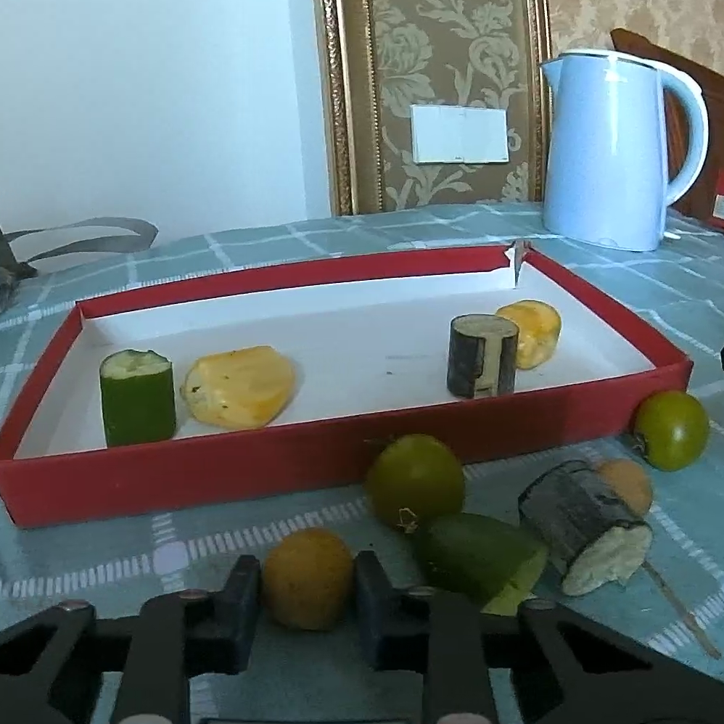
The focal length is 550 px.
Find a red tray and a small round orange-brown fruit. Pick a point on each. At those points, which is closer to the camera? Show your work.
Red tray: pixel (51, 468), depth: about 18.6 cm
Small round orange-brown fruit: pixel (309, 566), depth: about 14.0 cm
Compare the depths: 14.0 < 18.6
Answer: small round orange-brown fruit
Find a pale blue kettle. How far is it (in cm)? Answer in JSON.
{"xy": [611, 189], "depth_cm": 48.8}
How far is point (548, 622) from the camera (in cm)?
8.7
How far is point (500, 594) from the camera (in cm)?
13.7
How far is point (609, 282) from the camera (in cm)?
41.1
